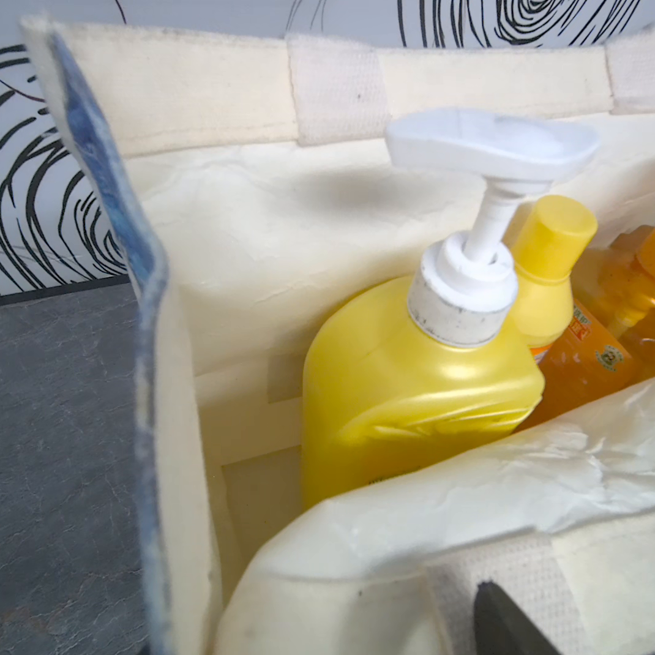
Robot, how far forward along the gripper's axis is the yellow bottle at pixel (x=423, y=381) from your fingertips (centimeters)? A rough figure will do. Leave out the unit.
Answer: 7
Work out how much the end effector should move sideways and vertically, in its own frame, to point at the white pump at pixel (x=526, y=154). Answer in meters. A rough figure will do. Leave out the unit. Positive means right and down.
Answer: 0.04, -0.09
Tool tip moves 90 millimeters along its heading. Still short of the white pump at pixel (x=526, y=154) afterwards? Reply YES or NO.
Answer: NO
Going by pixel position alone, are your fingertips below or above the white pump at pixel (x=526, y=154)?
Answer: below
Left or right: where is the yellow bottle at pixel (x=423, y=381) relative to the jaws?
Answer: right
